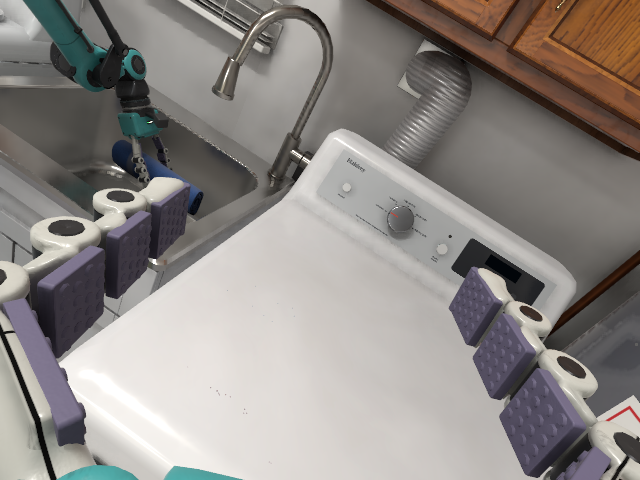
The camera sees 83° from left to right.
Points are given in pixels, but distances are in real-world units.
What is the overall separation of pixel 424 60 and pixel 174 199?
2.914ft

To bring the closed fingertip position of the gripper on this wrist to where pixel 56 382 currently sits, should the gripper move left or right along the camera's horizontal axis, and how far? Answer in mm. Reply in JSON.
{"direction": "left", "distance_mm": 46}

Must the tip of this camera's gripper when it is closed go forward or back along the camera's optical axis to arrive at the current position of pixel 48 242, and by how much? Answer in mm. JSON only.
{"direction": "back", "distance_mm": 63}

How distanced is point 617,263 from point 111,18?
5.671 ft

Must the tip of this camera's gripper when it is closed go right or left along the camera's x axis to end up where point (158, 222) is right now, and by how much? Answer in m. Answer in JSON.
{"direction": "left", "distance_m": 0.057}

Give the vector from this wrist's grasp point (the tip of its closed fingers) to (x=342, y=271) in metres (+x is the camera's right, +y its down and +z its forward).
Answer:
(0.041, 0.059, 0.568)

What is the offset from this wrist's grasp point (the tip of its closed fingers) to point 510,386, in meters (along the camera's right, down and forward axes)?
(0.056, 0.042, -0.036)

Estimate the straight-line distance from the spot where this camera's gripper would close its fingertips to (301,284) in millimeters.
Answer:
489

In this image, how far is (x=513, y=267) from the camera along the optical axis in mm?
804

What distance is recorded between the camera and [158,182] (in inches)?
5.15

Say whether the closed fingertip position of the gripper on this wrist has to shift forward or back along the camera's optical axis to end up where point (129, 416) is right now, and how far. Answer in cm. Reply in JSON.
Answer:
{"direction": "forward", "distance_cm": 22.1}

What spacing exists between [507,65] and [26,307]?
2.577 feet

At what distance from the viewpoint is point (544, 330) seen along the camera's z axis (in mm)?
119

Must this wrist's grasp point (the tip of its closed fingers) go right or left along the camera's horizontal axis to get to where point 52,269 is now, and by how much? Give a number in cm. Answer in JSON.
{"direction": "left", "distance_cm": 6.5}

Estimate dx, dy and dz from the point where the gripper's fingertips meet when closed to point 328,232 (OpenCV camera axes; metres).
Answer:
(0.016, -0.020, 0.657)

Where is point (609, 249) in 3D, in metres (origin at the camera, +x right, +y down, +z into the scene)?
(0.792, 0.026, 0.993)

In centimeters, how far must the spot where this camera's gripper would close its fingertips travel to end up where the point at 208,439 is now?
33.0

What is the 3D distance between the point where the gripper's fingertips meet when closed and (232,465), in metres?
0.332

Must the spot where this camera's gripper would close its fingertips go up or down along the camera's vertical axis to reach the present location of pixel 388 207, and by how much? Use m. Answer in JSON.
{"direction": "up", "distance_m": 0.078}

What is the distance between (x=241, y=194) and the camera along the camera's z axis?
3.526 ft
